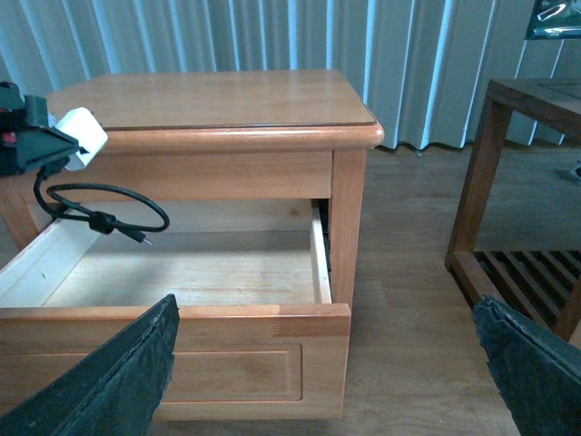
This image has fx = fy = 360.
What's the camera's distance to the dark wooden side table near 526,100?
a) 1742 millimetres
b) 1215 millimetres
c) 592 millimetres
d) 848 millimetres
c
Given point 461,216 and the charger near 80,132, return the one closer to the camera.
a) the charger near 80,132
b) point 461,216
a
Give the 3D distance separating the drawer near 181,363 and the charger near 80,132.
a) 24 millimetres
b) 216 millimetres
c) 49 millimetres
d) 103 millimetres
b
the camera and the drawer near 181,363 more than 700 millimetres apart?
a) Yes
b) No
b
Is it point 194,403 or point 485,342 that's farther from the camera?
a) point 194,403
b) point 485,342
a
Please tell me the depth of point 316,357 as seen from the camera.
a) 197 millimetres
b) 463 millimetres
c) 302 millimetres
c
